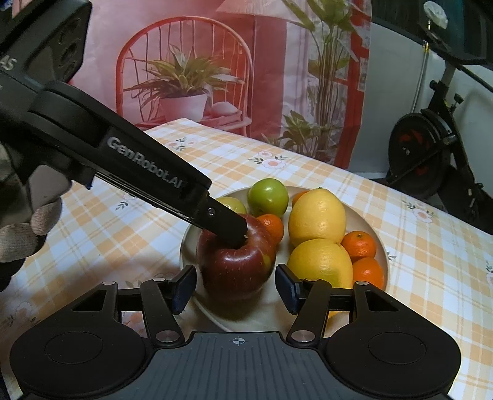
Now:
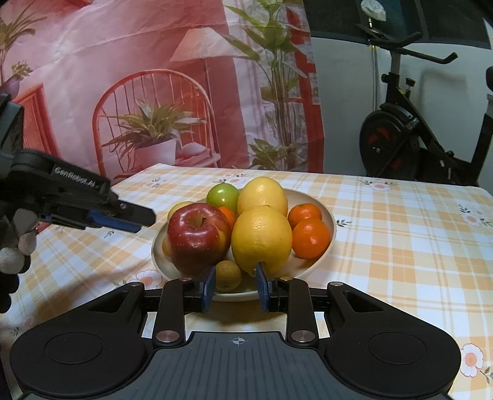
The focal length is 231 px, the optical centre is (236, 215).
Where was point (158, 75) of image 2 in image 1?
[200, 23]
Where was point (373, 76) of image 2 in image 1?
[420, 76]
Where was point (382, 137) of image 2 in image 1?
[415, 141]
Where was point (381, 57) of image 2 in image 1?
[432, 60]
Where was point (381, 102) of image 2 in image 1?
[422, 104]
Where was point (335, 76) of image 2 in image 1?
[382, 66]
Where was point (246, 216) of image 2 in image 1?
[312, 251]
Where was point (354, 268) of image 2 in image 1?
hidden
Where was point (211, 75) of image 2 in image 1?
[259, 34]
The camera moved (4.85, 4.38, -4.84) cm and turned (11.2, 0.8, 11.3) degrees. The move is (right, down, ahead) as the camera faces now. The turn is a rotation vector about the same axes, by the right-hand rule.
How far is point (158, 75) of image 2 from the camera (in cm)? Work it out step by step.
In image 1: (200, 23)
Lens distortion: too large to triangulate
Depth ≈ 59.4 cm
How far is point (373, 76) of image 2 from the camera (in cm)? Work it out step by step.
In image 1: (420, 76)
Lens distortion: too large to triangulate
Depth ≈ 112.1 cm
